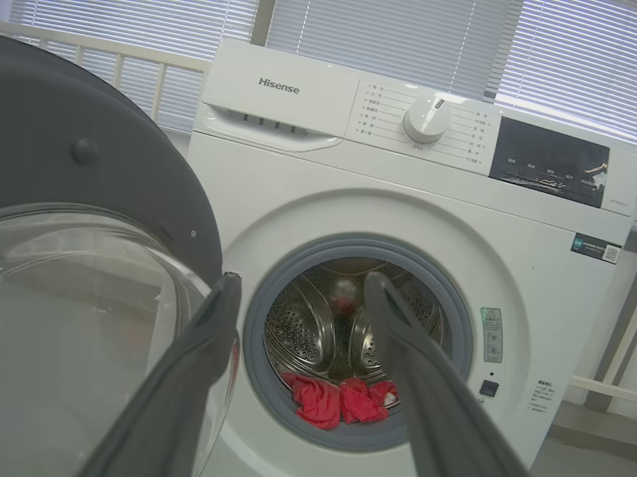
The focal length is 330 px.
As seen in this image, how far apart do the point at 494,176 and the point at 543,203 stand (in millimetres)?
72

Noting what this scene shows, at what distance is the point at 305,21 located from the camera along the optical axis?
126.9cm

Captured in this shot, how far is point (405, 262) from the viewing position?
1.475 feet

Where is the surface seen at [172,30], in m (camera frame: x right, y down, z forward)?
(-0.600, -0.862, 1.328)

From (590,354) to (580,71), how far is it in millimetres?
1197

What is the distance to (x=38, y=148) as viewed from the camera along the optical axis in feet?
0.57

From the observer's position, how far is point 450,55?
49.60 inches

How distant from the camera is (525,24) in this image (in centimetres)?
123.9

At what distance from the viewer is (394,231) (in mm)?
449

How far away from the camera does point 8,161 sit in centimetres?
16.1

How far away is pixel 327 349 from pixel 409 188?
546 millimetres

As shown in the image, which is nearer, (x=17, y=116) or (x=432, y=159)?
(x=17, y=116)

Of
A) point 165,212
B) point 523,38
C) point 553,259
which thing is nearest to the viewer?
point 165,212

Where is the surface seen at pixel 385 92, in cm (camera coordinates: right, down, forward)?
(8.7, -19.0, 43.6)

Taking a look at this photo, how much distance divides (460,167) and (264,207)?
259 mm

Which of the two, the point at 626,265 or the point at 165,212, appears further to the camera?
the point at 626,265

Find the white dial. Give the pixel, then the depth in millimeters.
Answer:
[426, 120], 416 millimeters

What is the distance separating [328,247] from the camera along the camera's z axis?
17.89 inches
